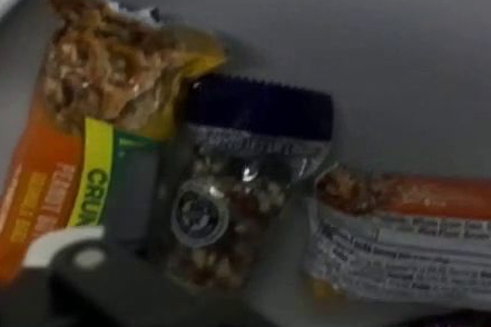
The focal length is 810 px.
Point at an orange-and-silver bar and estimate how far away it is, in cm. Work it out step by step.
Pixel: (468, 248)
Endpoints: (462, 307), (473, 181)
Apparent span = √((473 − 462)² + (307 − 181)²) = 126 px
Real span ≈ 4.0 cm
Depth = focal length × real span / apparent span = 810 × 4.0 / 126 = 25.7 cm
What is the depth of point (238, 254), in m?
0.249
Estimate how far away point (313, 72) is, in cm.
24.9
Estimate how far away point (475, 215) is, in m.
0.249
